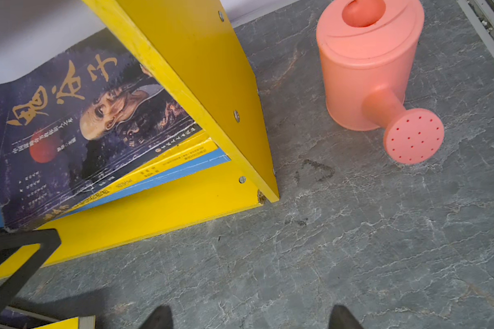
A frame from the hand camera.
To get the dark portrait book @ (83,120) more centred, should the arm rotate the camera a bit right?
no
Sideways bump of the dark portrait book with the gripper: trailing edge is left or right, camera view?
right
